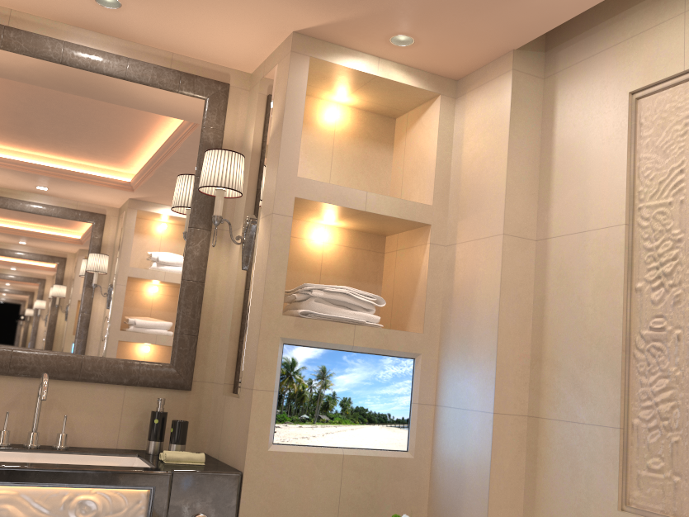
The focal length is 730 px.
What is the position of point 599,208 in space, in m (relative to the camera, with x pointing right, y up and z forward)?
(0.86, 0.17, 2.47)

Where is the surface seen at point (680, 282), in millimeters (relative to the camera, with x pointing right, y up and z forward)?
(986, -69, 2171)

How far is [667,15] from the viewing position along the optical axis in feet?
7.65

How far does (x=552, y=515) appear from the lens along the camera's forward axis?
8.06ft

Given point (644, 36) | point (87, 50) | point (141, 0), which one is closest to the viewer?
point (644, 36)

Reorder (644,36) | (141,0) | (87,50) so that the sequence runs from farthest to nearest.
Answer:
1. (87,50)
2. (141,0)
3. (644,36)

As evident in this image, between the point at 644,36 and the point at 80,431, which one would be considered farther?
the point at 80,431

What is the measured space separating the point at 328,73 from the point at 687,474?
75.6 inches

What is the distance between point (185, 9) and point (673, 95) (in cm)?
172

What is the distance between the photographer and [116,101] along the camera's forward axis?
295 centimetres

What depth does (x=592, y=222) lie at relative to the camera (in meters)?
2.50

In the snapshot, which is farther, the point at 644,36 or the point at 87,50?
the point at 87,50

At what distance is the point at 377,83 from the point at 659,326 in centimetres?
147

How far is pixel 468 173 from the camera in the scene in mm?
2943

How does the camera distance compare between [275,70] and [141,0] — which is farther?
[275,70]

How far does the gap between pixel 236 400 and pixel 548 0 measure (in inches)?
70.1

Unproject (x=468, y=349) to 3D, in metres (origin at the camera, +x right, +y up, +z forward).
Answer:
(0.46, -0.34, 2.76)

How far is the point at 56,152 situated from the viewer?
283cm

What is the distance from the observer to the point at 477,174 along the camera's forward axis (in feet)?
9.46

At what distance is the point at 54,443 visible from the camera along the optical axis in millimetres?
2734

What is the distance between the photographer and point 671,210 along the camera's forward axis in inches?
88.3

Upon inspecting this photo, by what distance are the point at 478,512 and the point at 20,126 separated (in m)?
2.21

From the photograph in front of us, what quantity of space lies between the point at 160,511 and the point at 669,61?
2.15 metres
